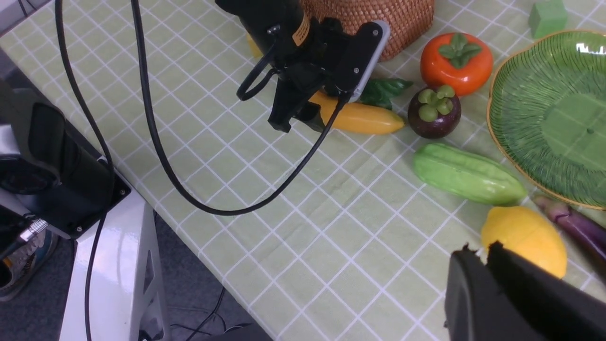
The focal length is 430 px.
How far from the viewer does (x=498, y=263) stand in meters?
0.100

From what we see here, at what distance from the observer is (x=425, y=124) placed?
1.685 feet

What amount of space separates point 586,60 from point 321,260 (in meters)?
0.410

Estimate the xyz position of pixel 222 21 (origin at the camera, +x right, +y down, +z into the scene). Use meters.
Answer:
(-0.150, -0.261, 0.717)

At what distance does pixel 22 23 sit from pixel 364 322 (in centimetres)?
83.0

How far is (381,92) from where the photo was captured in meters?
0.547

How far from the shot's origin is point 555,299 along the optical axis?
8.5 cm

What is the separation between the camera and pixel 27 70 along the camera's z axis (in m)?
0.744

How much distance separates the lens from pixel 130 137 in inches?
24.91

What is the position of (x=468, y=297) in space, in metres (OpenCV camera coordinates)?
(0.032, 0.024, 0.088)

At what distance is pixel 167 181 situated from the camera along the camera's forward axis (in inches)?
23.03

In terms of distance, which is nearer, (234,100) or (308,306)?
(308,306)

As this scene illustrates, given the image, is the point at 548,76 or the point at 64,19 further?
the point at 64,19

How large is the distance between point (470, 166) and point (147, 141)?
0.440m

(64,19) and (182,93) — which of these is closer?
(182,93)

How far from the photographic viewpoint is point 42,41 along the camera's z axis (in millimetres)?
775

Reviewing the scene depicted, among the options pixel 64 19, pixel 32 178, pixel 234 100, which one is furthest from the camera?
pixel 64 19

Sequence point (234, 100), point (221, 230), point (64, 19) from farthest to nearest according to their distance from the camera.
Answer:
point (64, 19) > point (234, 100) > point (221, 230)

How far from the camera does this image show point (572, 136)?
519mm

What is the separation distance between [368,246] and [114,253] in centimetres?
33.9

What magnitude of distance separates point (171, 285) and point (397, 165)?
1.067 m

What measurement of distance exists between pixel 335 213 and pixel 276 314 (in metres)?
0.135

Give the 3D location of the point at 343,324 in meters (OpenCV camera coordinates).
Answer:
(0.033, 0.157, 0.461)
